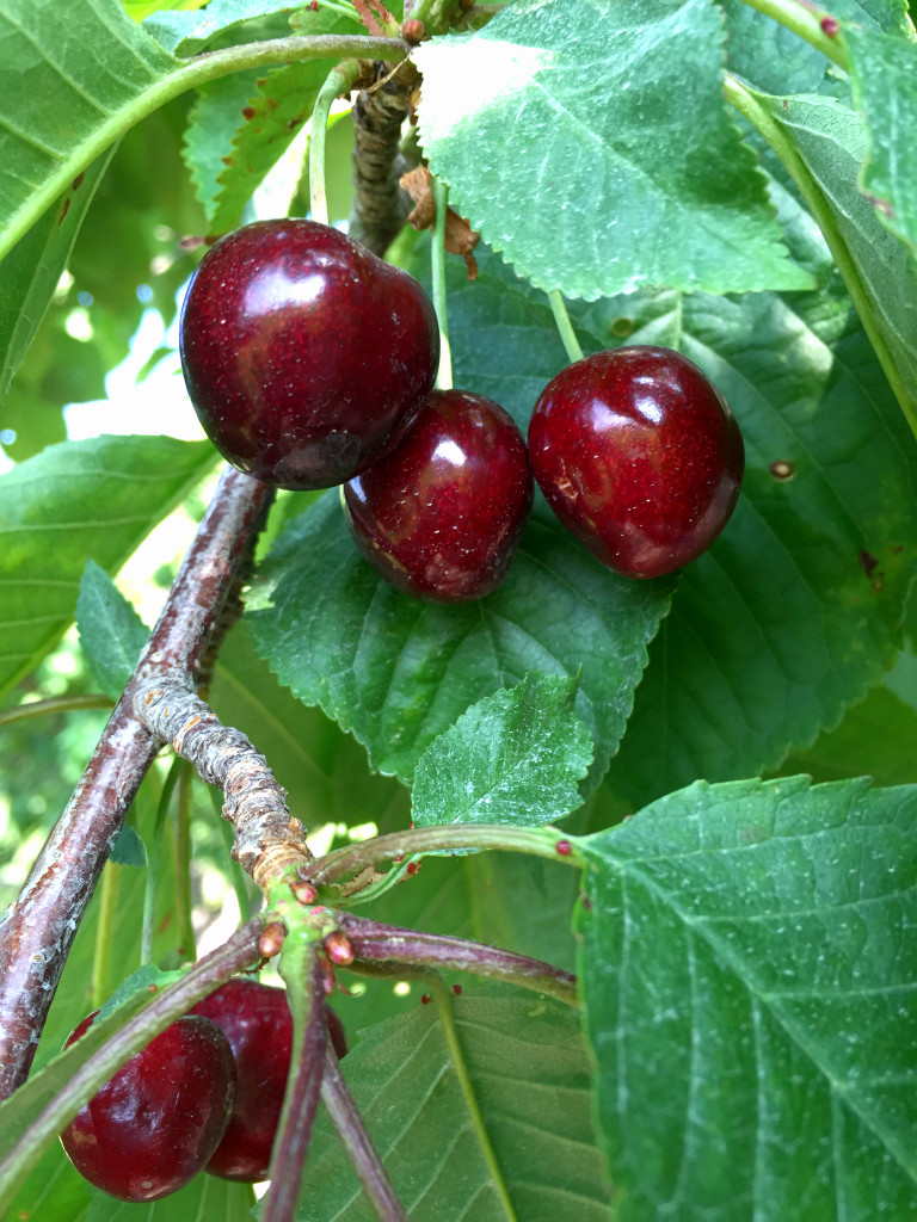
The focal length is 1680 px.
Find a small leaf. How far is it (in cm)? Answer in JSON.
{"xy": [506, 759], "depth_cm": 15.4}
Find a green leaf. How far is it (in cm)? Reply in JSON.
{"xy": [447, 646], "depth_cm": 18.7}
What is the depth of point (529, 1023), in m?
0.165
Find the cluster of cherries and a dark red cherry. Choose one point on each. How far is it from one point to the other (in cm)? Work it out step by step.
Cluster of cherries: at (425, 450), depth ≈ 17.1 cm
Dark red cherry: at (305, 352), depth ≈ 15.6 cm
Offset across the image ≈ 1.3 cm
Depth offset = 17.1 - 15.6 = 1.5 cm
Distance = √(offset across the image² + depth offset²) = √(1.3² + 1.5²) = 2.0 cm
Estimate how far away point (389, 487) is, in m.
0.172
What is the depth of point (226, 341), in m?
0.157
